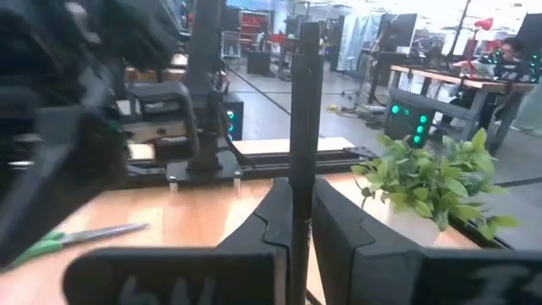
How distant is the surface at (x=502, y=135) from the thin black pen near (x=302, y=136)?
Options: 409 cm | 193 cm
-> 409 cm
As seen in the photo, which lies farther from the camera: the thin black pen near (x=302, y=136) or the surface at (x=436, y=30)?
Options: the surface at (x=436, y=30) | the thin black pen near (x=302, y=136)
-> the surface at (x=436, y=30)
How much distance separates the camera from the surface at (x=399, y=43)?
Options: 375 cm | 209 cm
-> 375 cm
Judging from the image, how far is the surface at (x=29, y=177) from the surface at (x=117, y=240)?
Options: 25 cm | 8 cm | 14 cm | 4 cm
-> 25 cm
What's the distance from my viewpoint to the surface at (x=502, y=135)?
Options: 161 cm | 1217 cm | 316 cm | 620 cm
-> 316 cm
Is the surface at (x=117, y=240) further back in the scene than the surface at (x=432, y=91)?
Options: Yes | No
-> No
